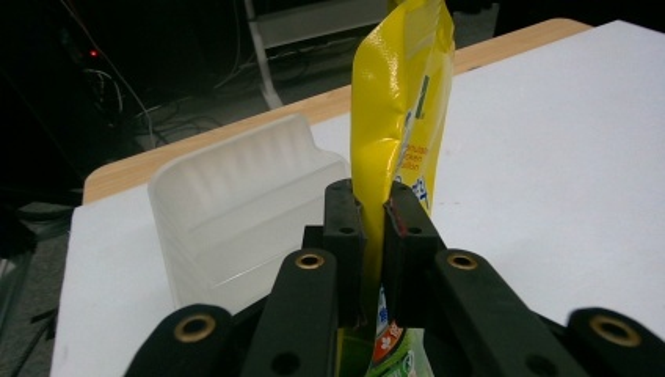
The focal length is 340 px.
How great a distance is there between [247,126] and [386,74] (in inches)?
15.07

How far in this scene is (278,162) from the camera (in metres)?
0.282

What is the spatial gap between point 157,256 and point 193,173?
3.86 inches

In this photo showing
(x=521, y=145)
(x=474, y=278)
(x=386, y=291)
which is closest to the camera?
(x=474, y=278)

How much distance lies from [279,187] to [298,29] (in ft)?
4.464

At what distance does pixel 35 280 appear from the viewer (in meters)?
1.047

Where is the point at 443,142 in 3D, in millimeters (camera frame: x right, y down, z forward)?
(118, -50, 365)

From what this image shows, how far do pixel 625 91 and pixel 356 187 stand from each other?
1.523 feet

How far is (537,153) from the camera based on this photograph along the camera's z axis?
0.341 metres

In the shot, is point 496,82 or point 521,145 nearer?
point 521,145

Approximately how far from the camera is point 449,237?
281 mm

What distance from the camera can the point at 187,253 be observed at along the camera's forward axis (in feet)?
0.740

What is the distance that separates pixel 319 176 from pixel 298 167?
0.92 inches

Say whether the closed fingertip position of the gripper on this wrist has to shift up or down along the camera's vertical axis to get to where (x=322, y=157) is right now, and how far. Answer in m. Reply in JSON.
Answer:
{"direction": "up", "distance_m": 0.035}

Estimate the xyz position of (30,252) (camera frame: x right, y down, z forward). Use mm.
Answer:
(-998, 209, 1115)

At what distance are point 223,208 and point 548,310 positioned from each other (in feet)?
0.824

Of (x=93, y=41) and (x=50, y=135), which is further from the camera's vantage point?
(x=93, y=41)

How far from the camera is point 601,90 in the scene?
1.322 ft

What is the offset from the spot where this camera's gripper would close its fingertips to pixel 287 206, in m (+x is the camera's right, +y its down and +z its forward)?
(-0.049, 0.008, 0.183)

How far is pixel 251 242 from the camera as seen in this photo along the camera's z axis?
281mm

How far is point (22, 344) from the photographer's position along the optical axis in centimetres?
90.9

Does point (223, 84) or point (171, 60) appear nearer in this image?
point (171, 60)

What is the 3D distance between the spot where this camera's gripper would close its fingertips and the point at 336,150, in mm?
263

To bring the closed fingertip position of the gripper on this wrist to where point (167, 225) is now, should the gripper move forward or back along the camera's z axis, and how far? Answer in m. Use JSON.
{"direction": "forward", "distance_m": 0.102}

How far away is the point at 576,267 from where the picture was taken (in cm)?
25.4

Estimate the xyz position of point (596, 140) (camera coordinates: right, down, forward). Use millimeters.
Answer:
(269, -49, 344)

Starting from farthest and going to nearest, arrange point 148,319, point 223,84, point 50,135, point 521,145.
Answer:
point 223,84, point 50,135, point 521,145, point 148,319
